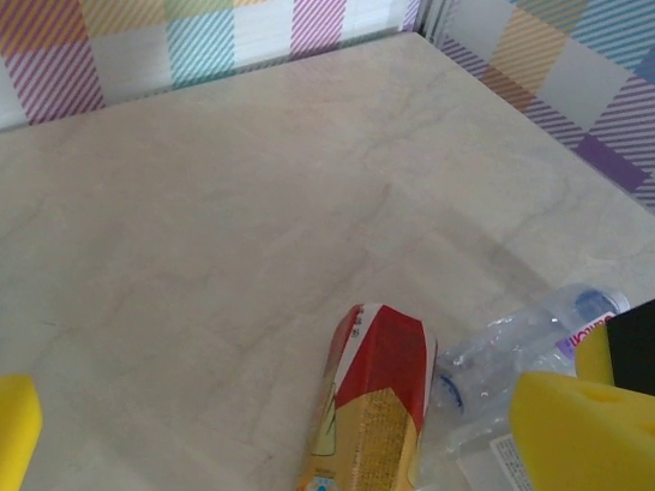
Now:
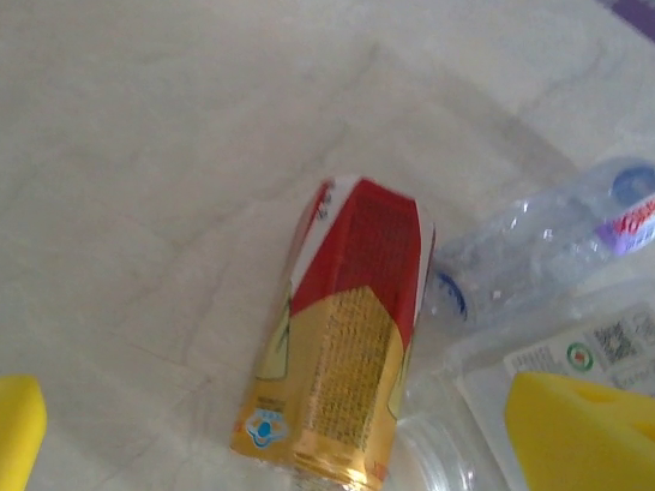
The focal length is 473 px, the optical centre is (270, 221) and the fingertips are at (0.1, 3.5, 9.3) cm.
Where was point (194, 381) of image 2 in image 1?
[259, 457]
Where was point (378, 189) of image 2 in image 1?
[395, 313]
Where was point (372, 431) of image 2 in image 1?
out of view
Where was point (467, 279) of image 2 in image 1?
[463, 380]
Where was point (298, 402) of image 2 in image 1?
[344, 472]
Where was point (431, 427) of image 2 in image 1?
out of view
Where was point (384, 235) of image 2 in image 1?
[400, 349]
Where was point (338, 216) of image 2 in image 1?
[367, 334]
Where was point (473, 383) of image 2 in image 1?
[470, 463]
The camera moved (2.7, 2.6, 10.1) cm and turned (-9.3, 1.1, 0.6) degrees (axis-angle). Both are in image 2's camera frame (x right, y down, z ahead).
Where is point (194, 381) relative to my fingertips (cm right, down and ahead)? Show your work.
In image 1: (259, 457)
Lens distortion: small
Corrected for the turn = (259, 457) rotated by (9.3, -1.1, -0.6) degrees = (253, 368)
Parallax in x = 253 - 194 = 59 px
Pixels from centre = 253 - 270 = -17 px
Depth = (focal length * move right - pixels from centre * move ahead) / parallax = (473 * 2.7 - (-17) * 10.1) / 59 = (1277.1 - (-171.7)) / 59 = 1448.8 / 59 = 24.6 cm
Right of the camera = (x - centre x) * depth / focal length = (194 - 270) * 24.6 / 473 = -4.0 cm
Down from the camera = (y - centre y) * depth / focal length = (381 - 221) * 24.6 / 473 = 8.3 cm
From the fingertips = (right, down, depth) - fingertips = (-4.0, 8.3, 24.6) - (0.1, 3.5, 9.3) = (-4.1, 4.8, 15.3) cm
If I closed now, would that point be between the fingertips? no
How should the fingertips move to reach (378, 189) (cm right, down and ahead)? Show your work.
In image 1: (395, 313)
Lens distortion: small
Corrected for the turn = (395, 313) rotated by (9.3, -1.1, -0.6) degrees = (384, 234)
Parallax in y = 234 - 189 = 45 px
Pixels from centre = 234 - 221 = 13 px
Depth = (focal length * move down - pixels from centre * move ahead) / parallax = (473 * 2.6 - 13 * 10.1) / 45 = (1229.8 - 131.3) / 45 = 1098.5 / 45 = 24.4 cm
Right of the camera = (x - centre x) * depth / focal length = (378 - 270) * 24.4 / 473 = 5.6 cm
Down from the camera = (y - centre y) * depth / focal length = (189 - 221) * 24.4 / 473 = -1.7 cm
From the fingertips = (right, down, depth) - fingertips = (5.6, -1.7, 24.4) - (0.1, 3.5, 9.3) = (5.5, -5.2, 15.1) cm
If I closed now, would that point be between the fingertips? no
